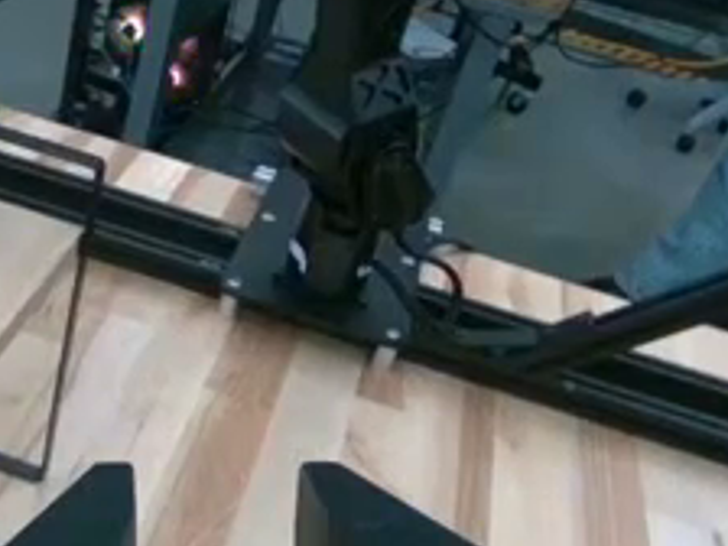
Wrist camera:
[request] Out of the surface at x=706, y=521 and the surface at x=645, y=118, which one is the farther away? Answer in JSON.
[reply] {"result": "surface at x=645, y=118"}
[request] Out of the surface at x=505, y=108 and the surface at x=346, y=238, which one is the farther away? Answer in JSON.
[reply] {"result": "surface at x=505, y=108"}
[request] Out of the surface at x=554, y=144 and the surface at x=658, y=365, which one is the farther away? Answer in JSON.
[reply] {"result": "surface at x=554, y=144"}
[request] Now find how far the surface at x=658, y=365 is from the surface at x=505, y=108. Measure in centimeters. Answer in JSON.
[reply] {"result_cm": 322.5}
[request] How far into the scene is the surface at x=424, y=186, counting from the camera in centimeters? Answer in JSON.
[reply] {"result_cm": 69.2}
